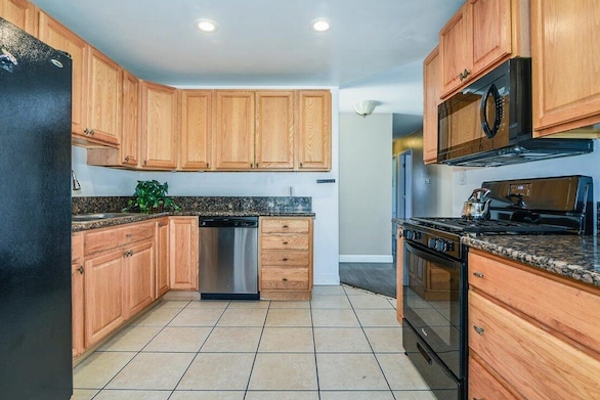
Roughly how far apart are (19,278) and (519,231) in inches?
78.0

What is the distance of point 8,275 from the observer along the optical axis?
3.30 ft

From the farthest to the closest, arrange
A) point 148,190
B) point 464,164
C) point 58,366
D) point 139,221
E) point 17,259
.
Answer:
point 148,190
point 139,221
point 464,164
point 58,366
point 17,259

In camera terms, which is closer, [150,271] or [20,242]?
[20,242]

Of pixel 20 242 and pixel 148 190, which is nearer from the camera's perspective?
pixel 20 242

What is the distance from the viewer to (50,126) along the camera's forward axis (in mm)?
1175

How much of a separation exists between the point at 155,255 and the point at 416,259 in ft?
7.46

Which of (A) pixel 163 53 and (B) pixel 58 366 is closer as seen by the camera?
(B) pixel 58 366

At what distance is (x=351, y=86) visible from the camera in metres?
3.64

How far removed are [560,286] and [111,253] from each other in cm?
246

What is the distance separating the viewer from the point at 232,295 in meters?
3.15

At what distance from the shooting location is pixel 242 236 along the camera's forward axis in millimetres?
3072

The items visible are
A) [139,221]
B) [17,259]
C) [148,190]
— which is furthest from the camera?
[148,190]

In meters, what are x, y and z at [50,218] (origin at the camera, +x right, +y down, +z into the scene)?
(-0.96, 0.07, 1.19)

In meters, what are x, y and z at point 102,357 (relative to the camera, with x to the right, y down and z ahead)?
(-1.30, 1.04, 2.05)

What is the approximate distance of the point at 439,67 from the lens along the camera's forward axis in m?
2.22

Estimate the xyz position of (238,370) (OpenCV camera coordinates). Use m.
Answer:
(-0.38, 1.04, 1.89)

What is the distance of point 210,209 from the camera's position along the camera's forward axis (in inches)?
142

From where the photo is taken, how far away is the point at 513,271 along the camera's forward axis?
3.47 ft

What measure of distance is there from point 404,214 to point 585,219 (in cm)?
524

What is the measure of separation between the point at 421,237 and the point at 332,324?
3.91ft

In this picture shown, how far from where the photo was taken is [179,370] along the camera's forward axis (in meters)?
1.89

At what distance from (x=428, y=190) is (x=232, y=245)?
404 cm
